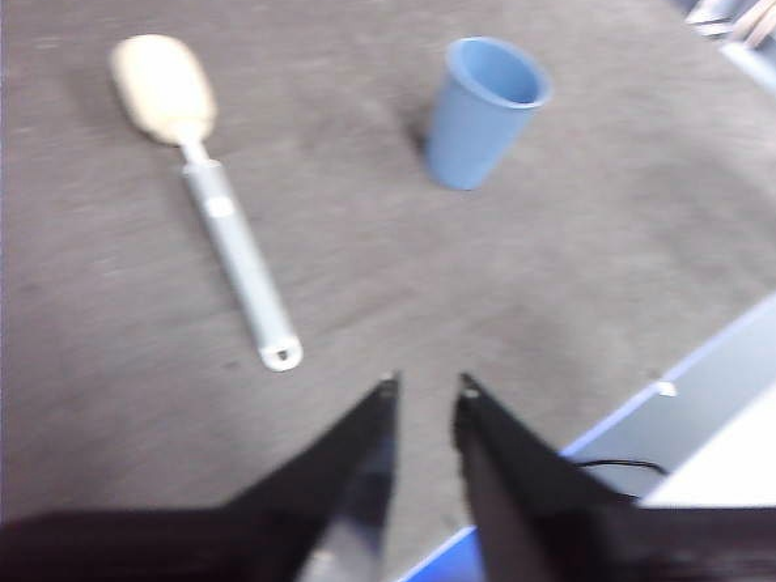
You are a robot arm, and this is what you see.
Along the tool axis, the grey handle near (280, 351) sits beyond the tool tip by 215 mm.
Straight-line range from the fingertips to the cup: 355 mm.
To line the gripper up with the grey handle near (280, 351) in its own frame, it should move 92 mm left and 103 mm down.
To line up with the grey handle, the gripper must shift left.
